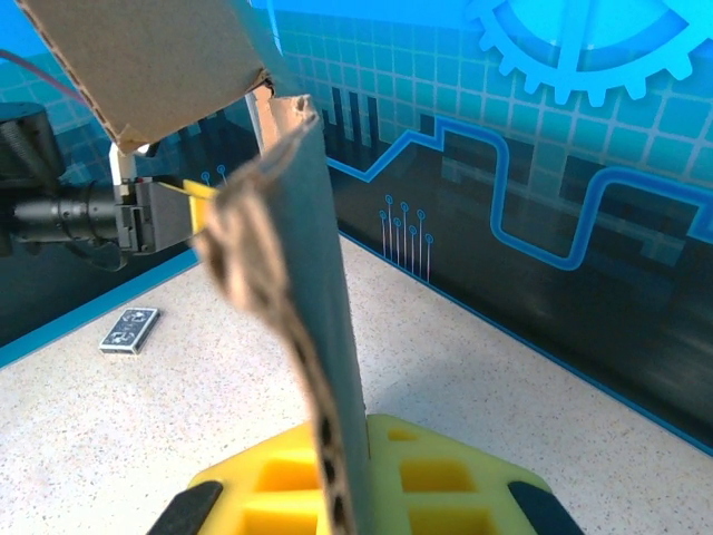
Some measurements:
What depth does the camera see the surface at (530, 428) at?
I'd estimate 21.5 in.
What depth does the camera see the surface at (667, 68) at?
I'd estimate 14.6 in.
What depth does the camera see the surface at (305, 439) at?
I'd estimate 3.0 in.
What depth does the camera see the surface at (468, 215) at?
I'd estimate 24.9 in.
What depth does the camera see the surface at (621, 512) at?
I'd estimate 18.3 in.
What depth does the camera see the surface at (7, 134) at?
I'd estimate 14.0 in.
